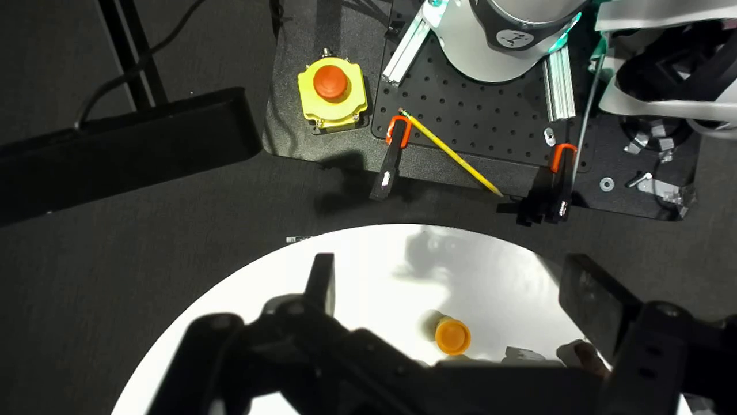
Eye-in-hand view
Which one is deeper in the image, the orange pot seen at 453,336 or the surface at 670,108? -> The orange pot seen at 453,336.
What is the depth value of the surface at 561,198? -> 57.4 cm.
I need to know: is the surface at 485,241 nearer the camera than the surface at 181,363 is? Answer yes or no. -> No.
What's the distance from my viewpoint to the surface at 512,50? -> 49.5 cm.
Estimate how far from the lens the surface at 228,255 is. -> 151.6 cm.
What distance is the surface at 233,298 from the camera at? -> 66.1 cm.
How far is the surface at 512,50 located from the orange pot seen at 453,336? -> 39.1 cm.
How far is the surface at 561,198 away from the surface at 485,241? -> 13.5 cm.
